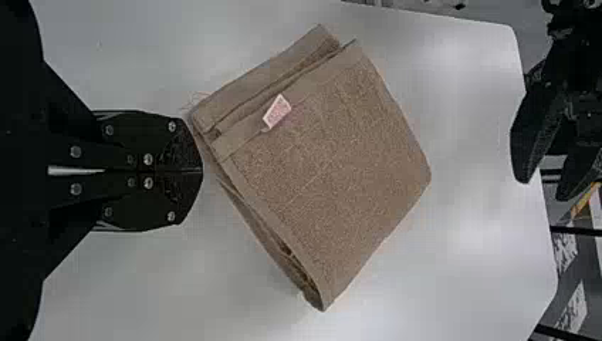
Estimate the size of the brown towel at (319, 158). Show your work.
Physical size ≈ 20.0 cm
Edges: (258, 67), (377, 245)
Size in pixels = √((377 - 258)² + (245 - 67)²) = 214 px
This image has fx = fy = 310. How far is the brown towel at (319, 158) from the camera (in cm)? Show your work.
Distance from the camera = focal length · physical size / size in pixels = 310 · 20.0 / 214 = 29.0 cm
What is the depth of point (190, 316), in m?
0.224
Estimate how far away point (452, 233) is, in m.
0.443
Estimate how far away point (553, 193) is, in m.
3.166
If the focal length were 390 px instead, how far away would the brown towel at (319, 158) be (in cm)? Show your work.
Distance from the camera = focal length · physical size / size in pixels = 390 · 20.0 / 214 = 36.4 cm
